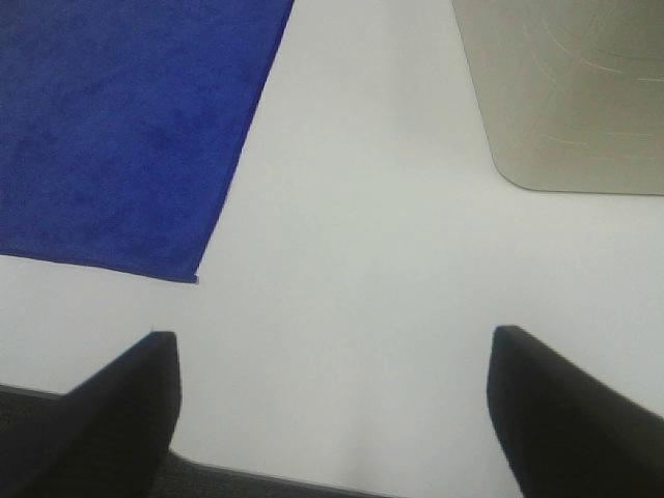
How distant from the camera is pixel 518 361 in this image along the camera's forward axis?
0.10m

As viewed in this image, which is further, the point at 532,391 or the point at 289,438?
the point at 289,438

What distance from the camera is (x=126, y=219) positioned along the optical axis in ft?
1.22

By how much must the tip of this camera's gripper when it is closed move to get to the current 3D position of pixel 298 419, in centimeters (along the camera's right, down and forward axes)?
(-2.1, 8.3, 19.5)

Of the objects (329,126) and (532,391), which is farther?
(329,126)

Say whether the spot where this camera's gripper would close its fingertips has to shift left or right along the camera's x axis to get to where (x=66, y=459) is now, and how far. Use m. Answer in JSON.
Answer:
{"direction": "left", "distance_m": 0.036}

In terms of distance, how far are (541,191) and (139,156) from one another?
314mm

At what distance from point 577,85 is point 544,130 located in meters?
0.05

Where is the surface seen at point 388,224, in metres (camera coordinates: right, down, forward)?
(0.042, -0.005, 0.390)

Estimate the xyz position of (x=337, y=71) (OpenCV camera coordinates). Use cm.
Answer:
(0.5, -14.6, 47.3)

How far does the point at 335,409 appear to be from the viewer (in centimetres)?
32.0

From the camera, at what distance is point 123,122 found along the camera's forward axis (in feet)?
1.36

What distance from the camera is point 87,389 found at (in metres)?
0.09

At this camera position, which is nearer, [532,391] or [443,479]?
[532,391]

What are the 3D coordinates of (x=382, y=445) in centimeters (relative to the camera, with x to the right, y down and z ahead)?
(3.0, 12.7, 31.0)

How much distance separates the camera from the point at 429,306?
0.36 m

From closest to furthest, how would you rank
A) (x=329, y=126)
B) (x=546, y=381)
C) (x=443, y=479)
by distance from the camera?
(x=546, y=381) < (x=443, y=479) < (x=329, y=126)

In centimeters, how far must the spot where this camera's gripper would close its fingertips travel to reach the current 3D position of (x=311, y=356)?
22.2

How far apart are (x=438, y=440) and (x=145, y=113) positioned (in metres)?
0.33

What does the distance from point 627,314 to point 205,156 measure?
324 mm

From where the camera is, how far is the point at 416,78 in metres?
0.47

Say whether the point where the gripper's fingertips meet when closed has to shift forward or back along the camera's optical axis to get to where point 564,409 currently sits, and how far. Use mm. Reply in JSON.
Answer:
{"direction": "back", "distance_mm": 33}

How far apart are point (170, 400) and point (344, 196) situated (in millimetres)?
301

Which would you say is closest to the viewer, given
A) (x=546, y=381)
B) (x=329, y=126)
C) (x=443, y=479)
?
(x=546, y=381)

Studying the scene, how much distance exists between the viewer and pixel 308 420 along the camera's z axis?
0.32m

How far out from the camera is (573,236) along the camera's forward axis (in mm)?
388

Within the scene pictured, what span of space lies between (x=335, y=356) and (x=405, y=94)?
9.65 inches
